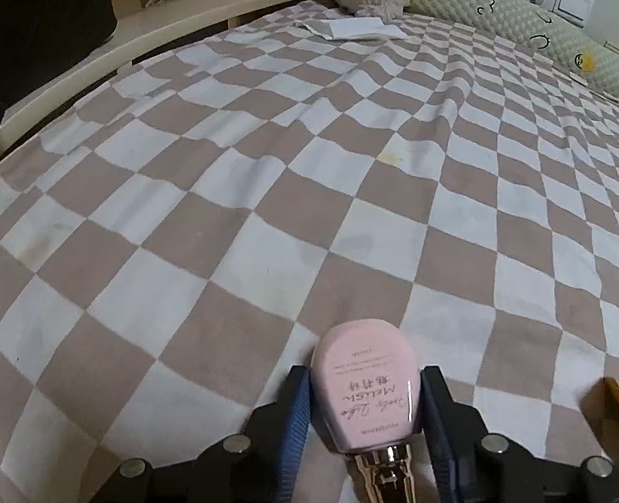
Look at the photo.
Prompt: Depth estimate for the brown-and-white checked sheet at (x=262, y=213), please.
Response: about 0.164 m

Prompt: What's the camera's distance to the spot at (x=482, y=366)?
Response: about 0.127 m

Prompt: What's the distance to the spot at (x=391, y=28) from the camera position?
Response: about 0.410 m

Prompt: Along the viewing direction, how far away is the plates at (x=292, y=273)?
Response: The camera can't see the plates from here.

